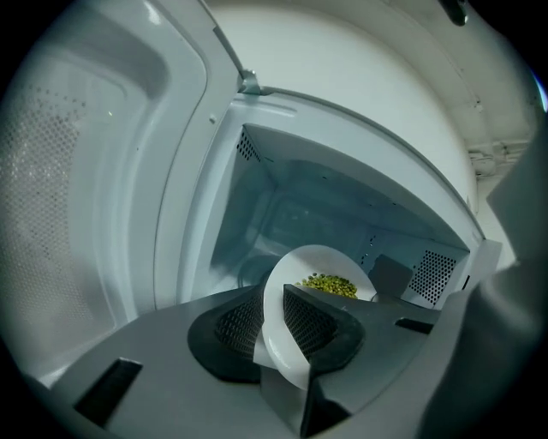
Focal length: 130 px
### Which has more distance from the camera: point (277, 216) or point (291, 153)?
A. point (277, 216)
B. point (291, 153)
A.

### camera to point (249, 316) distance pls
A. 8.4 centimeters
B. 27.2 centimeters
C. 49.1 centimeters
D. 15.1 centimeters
A.

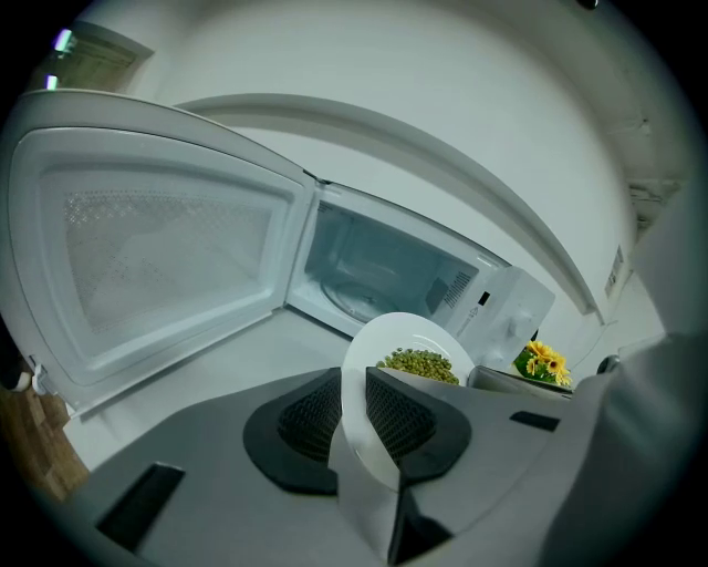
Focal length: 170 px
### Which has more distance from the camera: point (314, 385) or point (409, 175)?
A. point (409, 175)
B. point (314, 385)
A.

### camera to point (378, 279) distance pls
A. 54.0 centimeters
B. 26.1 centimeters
A.

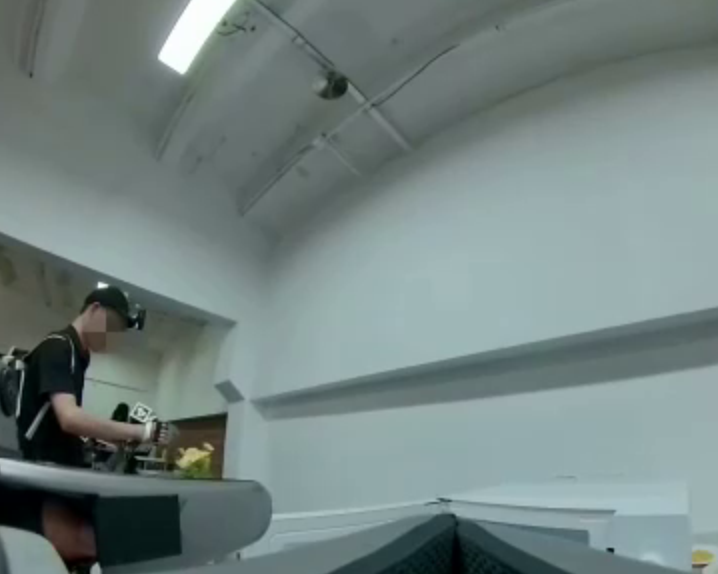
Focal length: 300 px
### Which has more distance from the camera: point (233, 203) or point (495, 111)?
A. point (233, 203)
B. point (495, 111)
A.

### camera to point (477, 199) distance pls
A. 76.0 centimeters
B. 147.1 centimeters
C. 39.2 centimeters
B.

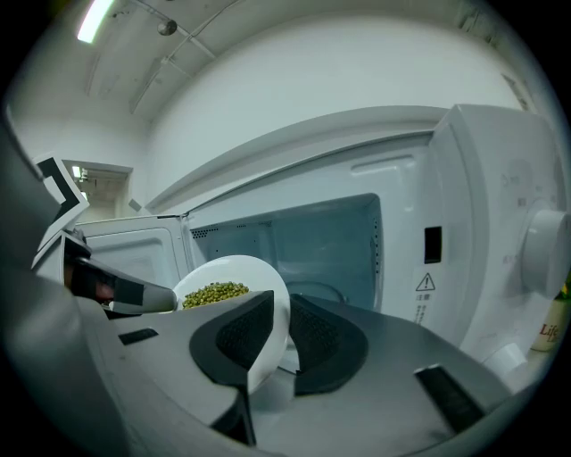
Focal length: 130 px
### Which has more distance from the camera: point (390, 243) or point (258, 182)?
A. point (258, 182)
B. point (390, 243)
A.

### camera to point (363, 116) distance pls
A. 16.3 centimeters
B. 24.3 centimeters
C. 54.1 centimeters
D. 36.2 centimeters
C.

